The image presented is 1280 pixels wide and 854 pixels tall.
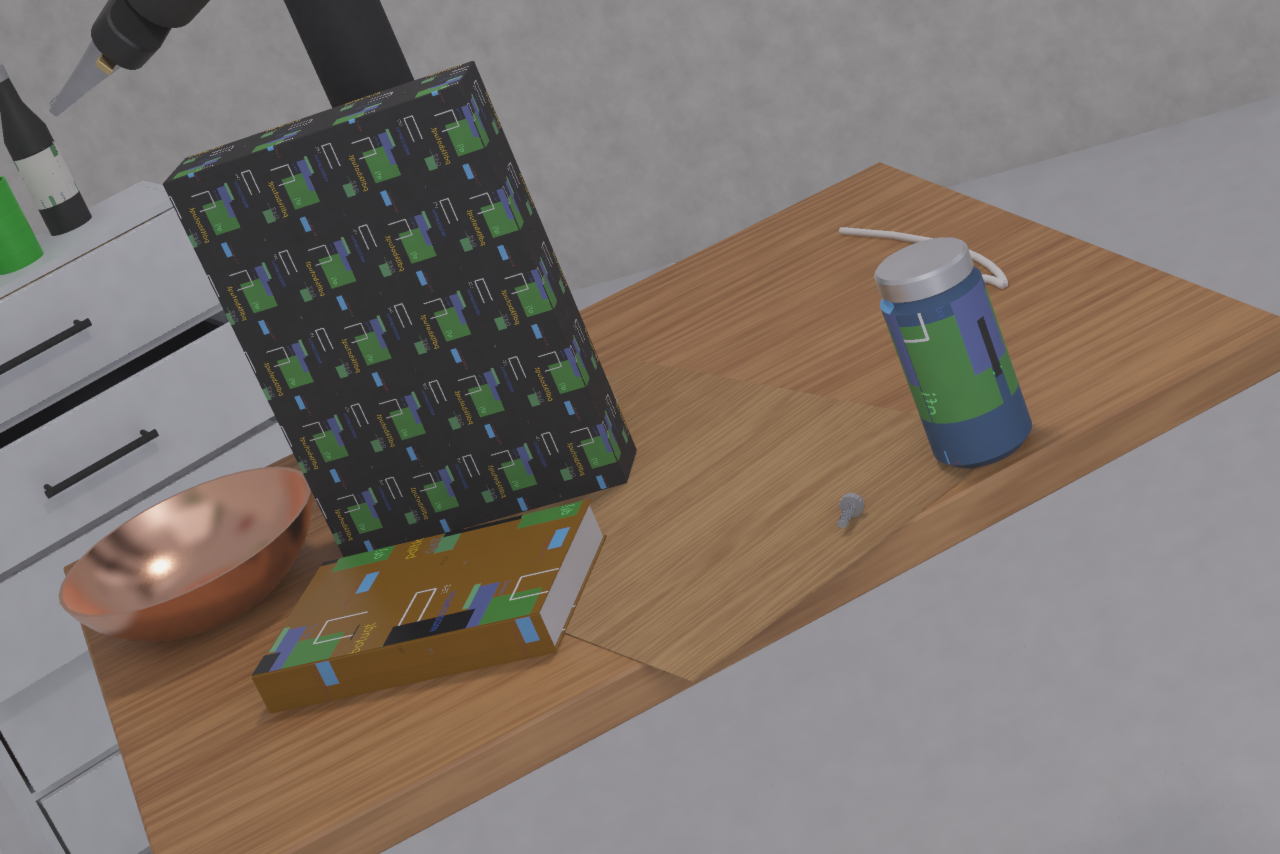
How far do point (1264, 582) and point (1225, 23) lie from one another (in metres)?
1.64

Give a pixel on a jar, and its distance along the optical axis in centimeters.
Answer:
(952, 353), 130.0 centimeters

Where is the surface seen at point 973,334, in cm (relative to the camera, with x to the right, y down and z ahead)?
(18.8, -5.2, 129.9)

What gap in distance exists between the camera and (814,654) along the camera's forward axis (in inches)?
118.05

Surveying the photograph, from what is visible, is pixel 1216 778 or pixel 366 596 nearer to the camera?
pixel 366 596

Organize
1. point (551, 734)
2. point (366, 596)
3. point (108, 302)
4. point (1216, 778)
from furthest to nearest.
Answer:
point (108, 302) > point (1216, 778) > point (366, 596) > point (551, 734)

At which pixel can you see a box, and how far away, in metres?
[405, 313], 1.464 metres

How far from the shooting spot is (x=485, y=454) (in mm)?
1502

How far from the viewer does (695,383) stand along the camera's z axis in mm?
1605

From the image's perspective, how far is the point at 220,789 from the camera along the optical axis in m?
1.33

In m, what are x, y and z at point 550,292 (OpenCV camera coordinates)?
(-0.056, -0.085, 1.451)

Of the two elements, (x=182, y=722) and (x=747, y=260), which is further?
(x=747, y=260)

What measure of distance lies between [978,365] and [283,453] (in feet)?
6.39

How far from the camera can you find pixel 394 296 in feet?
4.79

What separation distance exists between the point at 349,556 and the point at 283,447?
166.8cm

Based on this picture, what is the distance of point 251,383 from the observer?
307.7 centimetres

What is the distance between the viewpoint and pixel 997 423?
1320 millimetres

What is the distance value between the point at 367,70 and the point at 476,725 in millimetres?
466

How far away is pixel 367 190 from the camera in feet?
4.69
